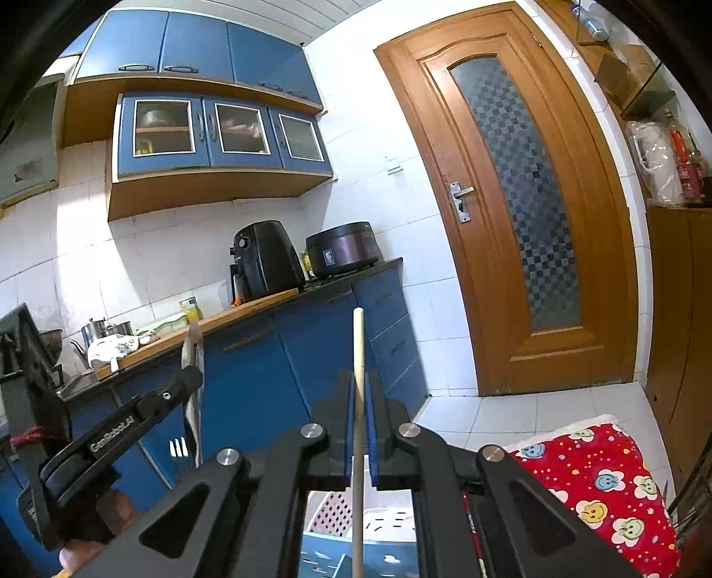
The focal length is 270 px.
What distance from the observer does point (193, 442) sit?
16.1 centimetres

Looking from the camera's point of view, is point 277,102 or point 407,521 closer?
point 407,521

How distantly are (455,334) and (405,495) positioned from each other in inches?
44.52

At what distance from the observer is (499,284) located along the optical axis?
3.508 ft

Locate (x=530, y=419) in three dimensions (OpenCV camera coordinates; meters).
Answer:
(0.765, 0.490, 0.954)

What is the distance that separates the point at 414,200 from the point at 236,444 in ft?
3.908

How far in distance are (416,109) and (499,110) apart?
0.384m

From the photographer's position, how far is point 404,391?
1.249 meters

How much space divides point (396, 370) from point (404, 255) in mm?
551

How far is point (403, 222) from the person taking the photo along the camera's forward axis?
1.259 meters

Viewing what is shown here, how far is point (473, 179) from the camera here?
989 mm

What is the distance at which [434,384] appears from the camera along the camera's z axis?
1.435 metres

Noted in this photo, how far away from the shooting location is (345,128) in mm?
1234

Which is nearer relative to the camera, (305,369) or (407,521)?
(407,521)

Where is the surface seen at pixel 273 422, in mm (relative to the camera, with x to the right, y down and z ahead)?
(-227, 310, 675)

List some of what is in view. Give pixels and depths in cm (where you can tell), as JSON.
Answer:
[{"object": "white perforated plastic basket", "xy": [382, 520], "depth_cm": 24.1}, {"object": "pale round wooden stick", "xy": [358, 347]}, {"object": "red smiley-flower patterned cloth", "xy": [600, 479]}]

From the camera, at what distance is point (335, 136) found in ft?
4.203

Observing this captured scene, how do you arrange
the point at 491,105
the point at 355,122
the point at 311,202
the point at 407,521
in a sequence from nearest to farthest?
the point at 407,521 < the point at 491,105 < the point at 355,122 < the point at 311,202
